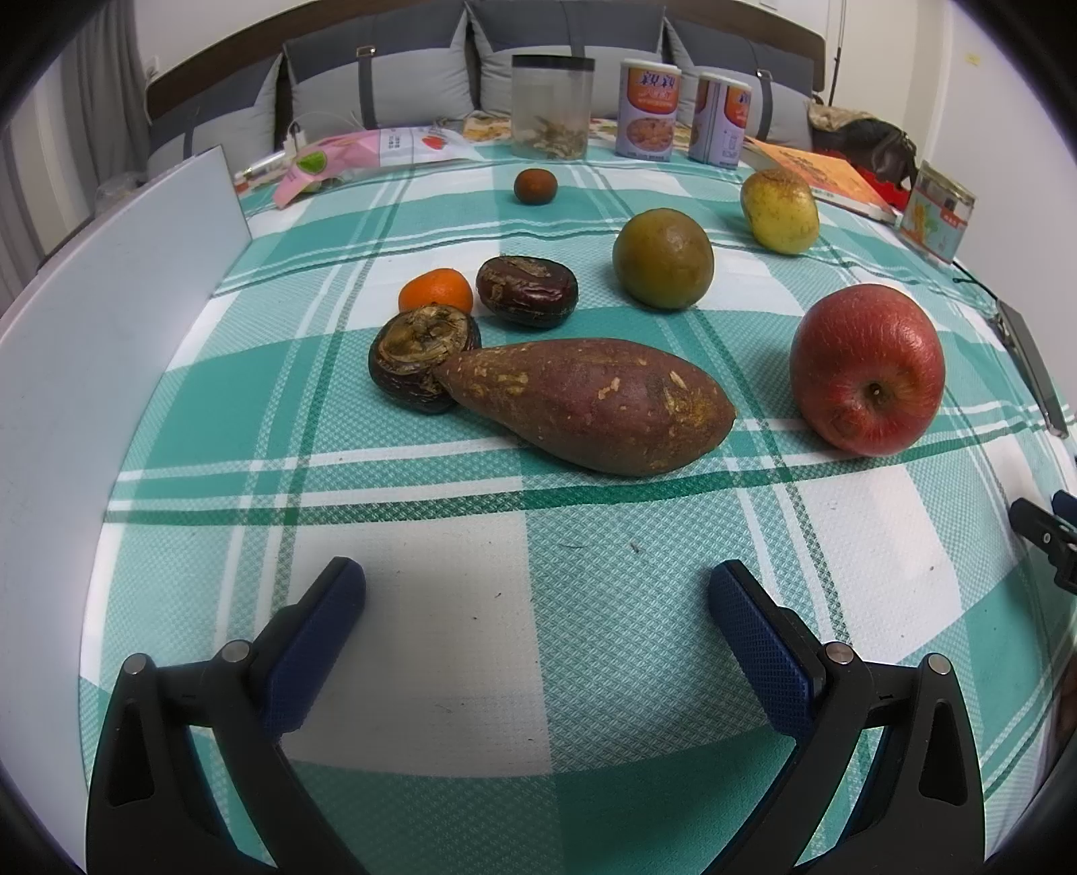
closest between the red apple at (865, 357) and the green-brown fruit at (664, 256): red apple
est. length of the sweet potato at (604, 405) (millimeters): 89
the sweet potato at (604, 405)_width (millimeters): 36
